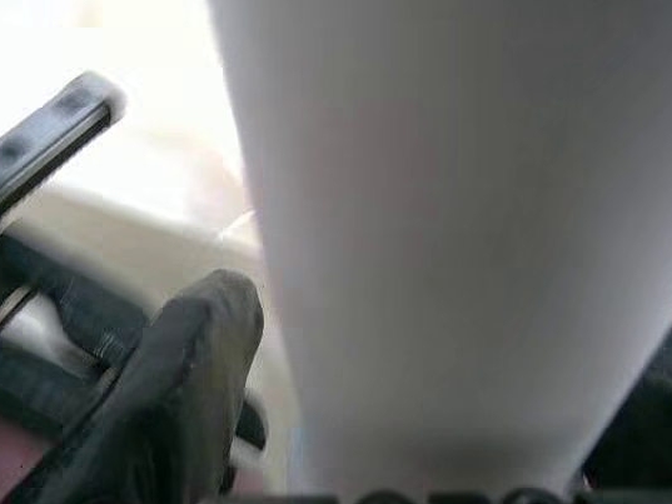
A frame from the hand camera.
Q1. how far away is the spot at pixel (358, 248) from the camera in this shot
Use mm.
A1. 68

Q2. When you look at this photo, can you tell me which of the two, the spot at pixel (6, 188) or the spot at pixel (529, 41), is positioned farther away from the camera that took it?
A2. spot at pixel (6, 188)

Q3. Let me know the depth of the spot at pixel (573, 195). Use mm.
A3. 55

Q4. Camera distance of the spot at pixel (571, 144)? Use mm.
A4. 52

Q5. What's the distance from my viewpoint to the spot at pixel (507, 103)? Use mm.
A5. 50

Q6. So how far away from us is the spot at pixel (501, 284) in this picture? Use mm.
A6. 63

Q7. Give an estimate of the distance between the spot at pixel (358, 248) and the spot at pixel (573, 195). Use mm.
A7. 27

